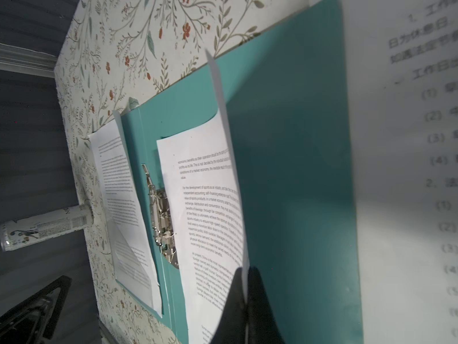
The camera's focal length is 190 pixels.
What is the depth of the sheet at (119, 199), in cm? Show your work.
Real span ≈ 30.2 cm
Edges: (104, 125), (141, 301)
Span in pixels = √((141 - 104)² + (301 - 125)²) = 180 px
Distance from the camera = focal length · real span / span in pixels = 190 · 30.2 / 180 = 31.9 cm
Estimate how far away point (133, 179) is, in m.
0.303
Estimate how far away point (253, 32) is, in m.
0.142
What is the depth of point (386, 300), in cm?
10.9
